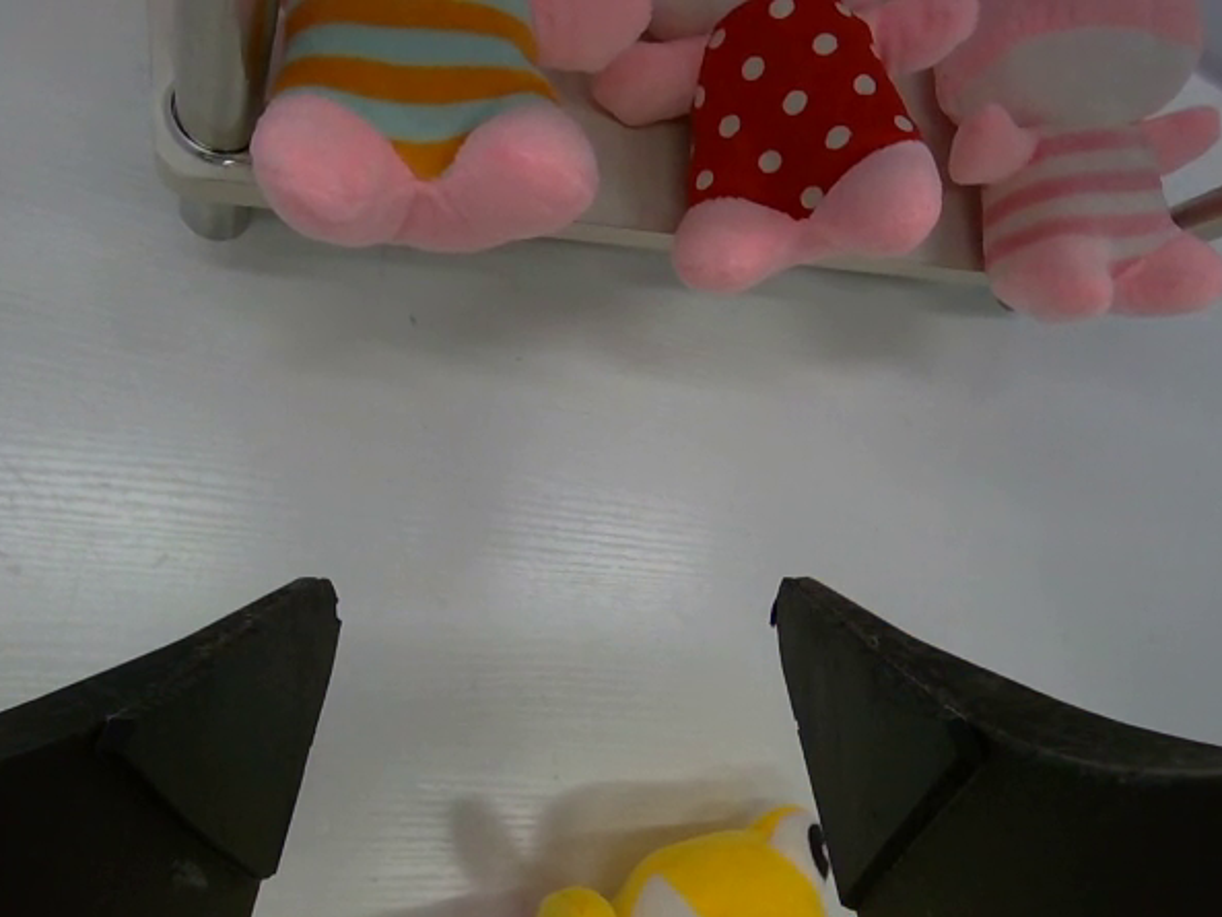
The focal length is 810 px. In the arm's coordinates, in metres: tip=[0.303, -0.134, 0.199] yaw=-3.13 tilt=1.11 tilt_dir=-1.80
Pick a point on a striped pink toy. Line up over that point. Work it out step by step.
Striped pink toy: pixel (1056, 91)
Spot straight below the gripper: (365, 620)
Gap right in the image ≈ 0.259 m
Gap up in the image ≈ 0.222 m
Image right, in the arm's axes = (cos(yaw), sin(yaw)) = (cos(-3.13), sin(-3.13)) = (-1.000, -0.012)
Image up, in the arm's axes = (-sin(yaw), cos(yaw)) = (0.012, -1.000)
Move = gap right · image right + gap up · image up = 0.259 · (-1.000, -0.012) + 0.222 · (0.012, -1.000) = (-0.256, -0.225) m
Goal = tip + move = (0.303, -0.134) + (-0.256, -0.225) = (0.047, -0.359) m
Length of the move = √((-0.256)² + (-0.225)²) = 0.341 m
Lined up to begin with (within 0.02 m)? 0.341 ≥ 0.02, so no
